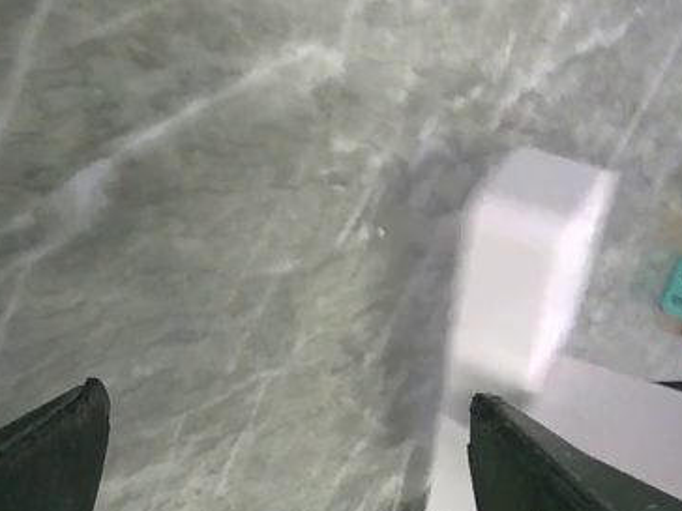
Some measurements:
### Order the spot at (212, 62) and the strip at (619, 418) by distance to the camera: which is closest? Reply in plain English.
The spot at (212, 62), I think.

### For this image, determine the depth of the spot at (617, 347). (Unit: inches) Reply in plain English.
Estimated at 19.8 inches.

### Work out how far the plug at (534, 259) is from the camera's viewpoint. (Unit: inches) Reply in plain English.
Approximately 8.5 inches.

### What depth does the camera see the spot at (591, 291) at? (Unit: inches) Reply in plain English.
Maybe 17.1 inches.

